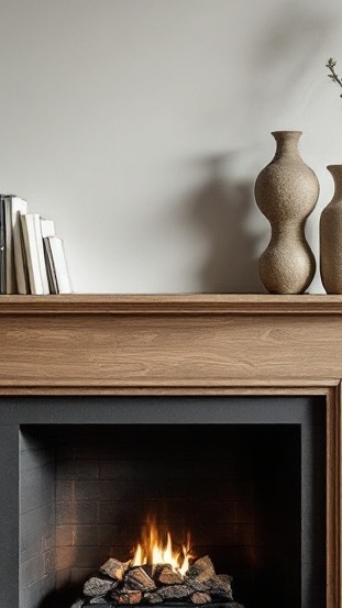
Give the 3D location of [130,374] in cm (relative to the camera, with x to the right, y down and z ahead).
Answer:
(-12, 21, 342)

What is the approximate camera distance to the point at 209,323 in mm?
3415

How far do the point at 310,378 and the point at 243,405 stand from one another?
21cm

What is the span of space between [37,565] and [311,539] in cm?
89

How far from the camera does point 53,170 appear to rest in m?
3.54

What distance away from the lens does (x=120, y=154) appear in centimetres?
355

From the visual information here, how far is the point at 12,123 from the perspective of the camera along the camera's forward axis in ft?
11.6

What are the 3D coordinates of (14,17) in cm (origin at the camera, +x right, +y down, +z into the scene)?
(-48, -88, 355)

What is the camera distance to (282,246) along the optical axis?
3.43m

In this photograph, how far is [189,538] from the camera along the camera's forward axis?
3.97 meters

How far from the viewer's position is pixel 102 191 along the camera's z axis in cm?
355

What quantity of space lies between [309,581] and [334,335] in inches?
28.9

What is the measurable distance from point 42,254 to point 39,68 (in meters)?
0.60

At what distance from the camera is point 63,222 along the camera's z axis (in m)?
3.54

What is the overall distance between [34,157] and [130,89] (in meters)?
0.36

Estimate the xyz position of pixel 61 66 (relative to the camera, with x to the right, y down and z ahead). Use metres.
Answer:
(-0.34, -0.73, 3.55)

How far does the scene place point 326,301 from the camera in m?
3.36

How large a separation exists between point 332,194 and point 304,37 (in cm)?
49
